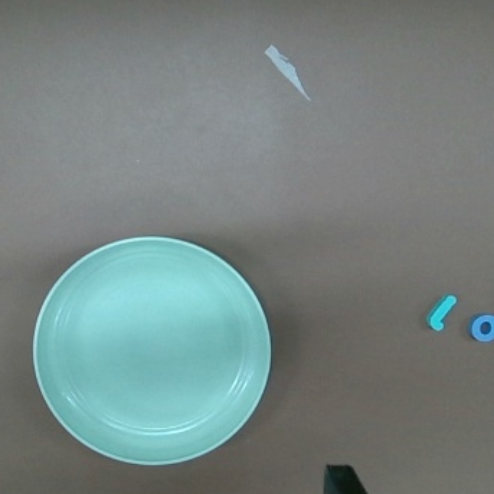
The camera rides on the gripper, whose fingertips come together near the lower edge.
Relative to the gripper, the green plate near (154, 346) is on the left.
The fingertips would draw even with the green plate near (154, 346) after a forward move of 32 cm.
